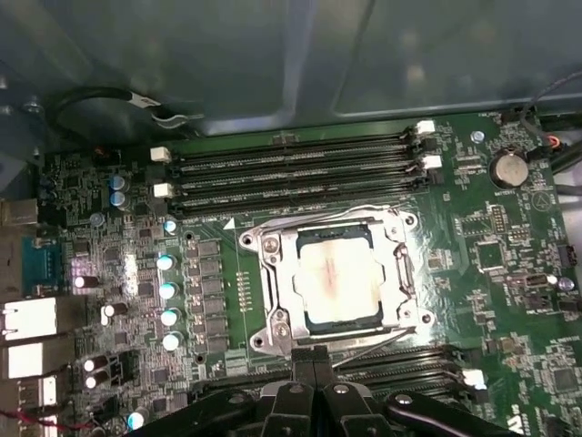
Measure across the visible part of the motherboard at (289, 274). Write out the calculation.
Real span ≈ 30.6 cm
Opposite edges: (22, 274), (574, 274)
Span in the image = 574 - 22 = 552 px
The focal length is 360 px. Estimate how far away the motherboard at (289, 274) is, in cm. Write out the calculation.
Distance from the camera = focal length · real span / span in the image = 360 · 30.6 / 552 = 20.0 cm
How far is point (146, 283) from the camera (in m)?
0.195
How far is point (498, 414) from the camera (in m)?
0.197
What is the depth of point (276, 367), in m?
0.193
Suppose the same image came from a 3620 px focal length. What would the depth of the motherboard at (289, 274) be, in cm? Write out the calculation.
Distance from the camera = focal length · real span / span in the image = 3620 · 30.6 / 552 = 200.7 cm
